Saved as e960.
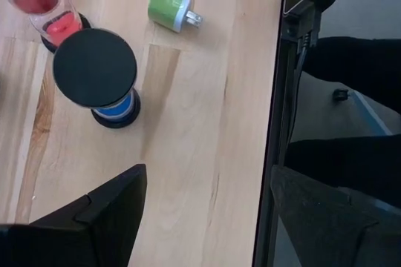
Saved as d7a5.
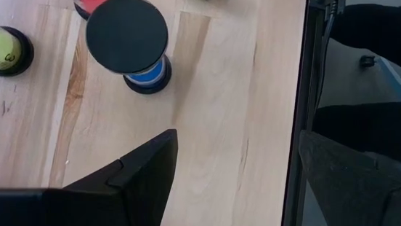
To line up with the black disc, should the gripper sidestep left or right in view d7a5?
left

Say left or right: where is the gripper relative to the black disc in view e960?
right

